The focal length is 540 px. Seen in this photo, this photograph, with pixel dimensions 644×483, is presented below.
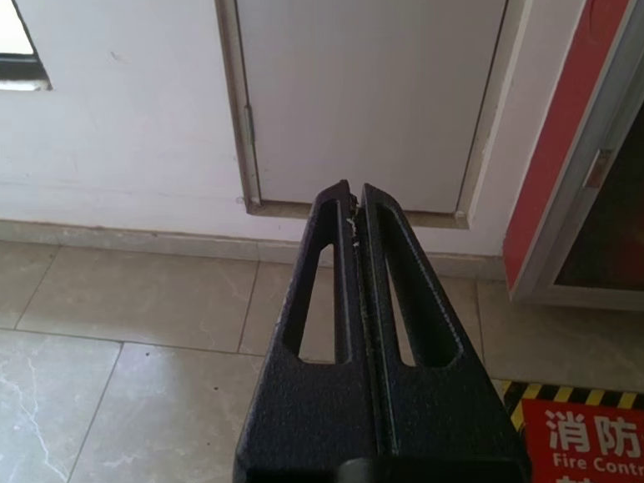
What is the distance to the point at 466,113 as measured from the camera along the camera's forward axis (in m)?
1.129

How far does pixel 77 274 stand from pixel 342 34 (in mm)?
972

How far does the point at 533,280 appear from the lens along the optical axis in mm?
1178

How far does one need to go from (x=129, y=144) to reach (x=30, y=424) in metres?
0.666

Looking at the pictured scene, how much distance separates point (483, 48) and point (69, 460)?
3.897ft

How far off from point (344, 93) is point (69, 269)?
915 millimetres

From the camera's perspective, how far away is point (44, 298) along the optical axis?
1.420 meters

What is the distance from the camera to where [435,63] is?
3.440 ft

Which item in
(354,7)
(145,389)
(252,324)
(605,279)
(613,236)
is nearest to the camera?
(354,7)

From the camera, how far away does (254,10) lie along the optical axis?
99.9 cm

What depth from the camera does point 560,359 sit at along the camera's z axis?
1300 millimetres

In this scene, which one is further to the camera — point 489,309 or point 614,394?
point 489,309

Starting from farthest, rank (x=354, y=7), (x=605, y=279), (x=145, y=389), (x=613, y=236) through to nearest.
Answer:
1. (x=145, y=389)
2. (x=605, y=279)
3. (x=613, y=236)
4. (x=354, y=7)

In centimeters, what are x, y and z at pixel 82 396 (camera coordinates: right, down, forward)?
(-55.4, 35.7, 124.6)

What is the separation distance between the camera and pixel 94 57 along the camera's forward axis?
3.519 feet

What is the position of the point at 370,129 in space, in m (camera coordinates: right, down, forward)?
(0.104, -0.245, 1.181)

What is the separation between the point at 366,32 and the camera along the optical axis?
1.012 meters

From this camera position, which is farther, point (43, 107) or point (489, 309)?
point (489, 309)

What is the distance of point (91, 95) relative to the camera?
1146 millimetres

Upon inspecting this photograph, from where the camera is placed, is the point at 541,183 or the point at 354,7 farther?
the point at 541,183

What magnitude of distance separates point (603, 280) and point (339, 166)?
2.036 ft

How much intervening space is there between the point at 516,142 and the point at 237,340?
0.788 metres

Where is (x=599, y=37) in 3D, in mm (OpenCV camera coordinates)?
(423, -312, 834)
